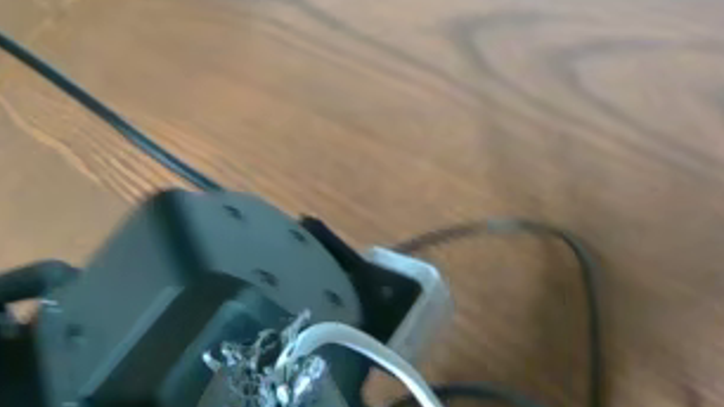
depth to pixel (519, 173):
50 centimetres.
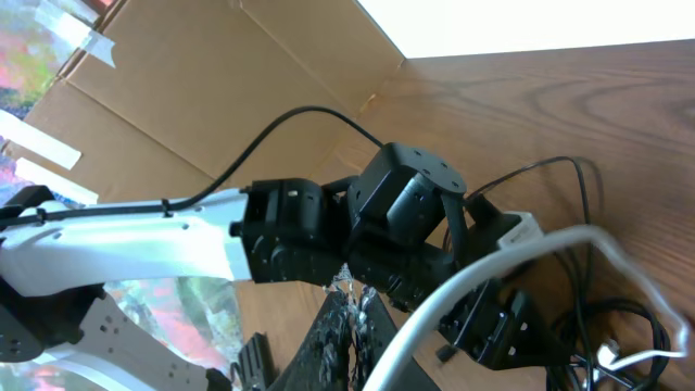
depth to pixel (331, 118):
99 centimetres.
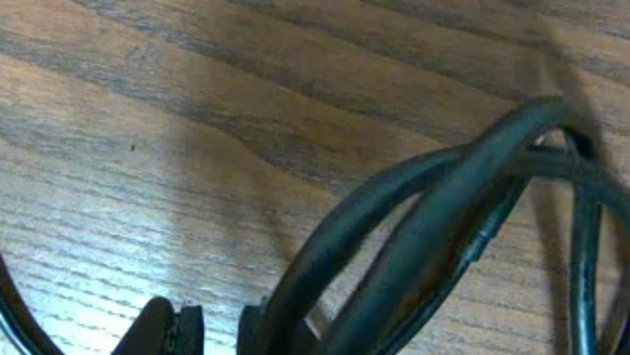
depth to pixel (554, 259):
15 centimetres.
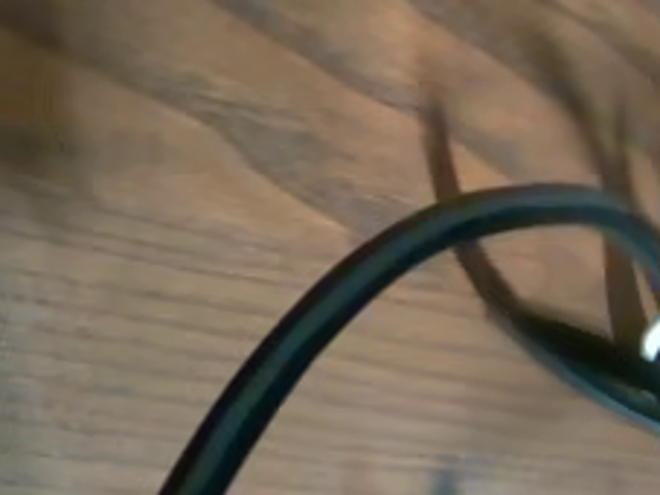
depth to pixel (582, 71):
17 centimetres.
